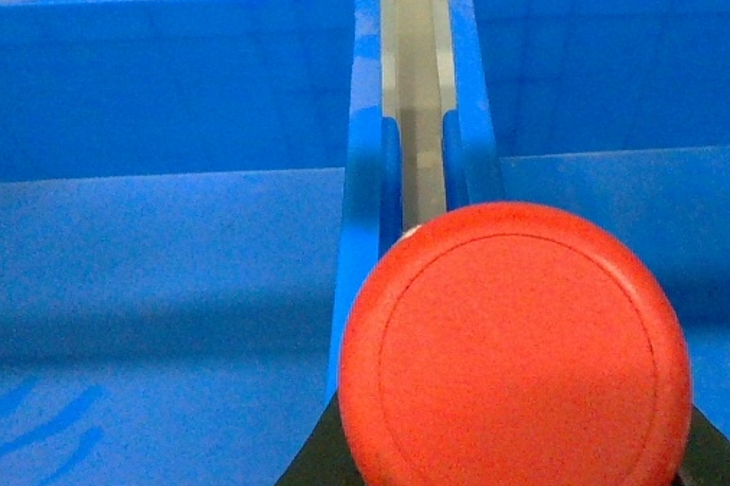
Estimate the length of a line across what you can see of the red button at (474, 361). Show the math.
Physical size ~ 3.8 cm
Endpoints: (339, 361), (688, 361)
Size in pixels = 688 - 339 = 349 px
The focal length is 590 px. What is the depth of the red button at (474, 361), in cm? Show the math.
Distance = focal length * physical size / size in pixels = 590 * 3.8 / 349 = 6.4 cm
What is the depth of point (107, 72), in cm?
38.0
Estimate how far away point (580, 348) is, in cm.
6.3
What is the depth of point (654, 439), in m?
0.061
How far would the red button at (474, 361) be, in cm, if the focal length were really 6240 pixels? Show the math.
Distance = focal length * physical size / size in pixels = 6240 * 3.8 / 349 = 67.9 cm
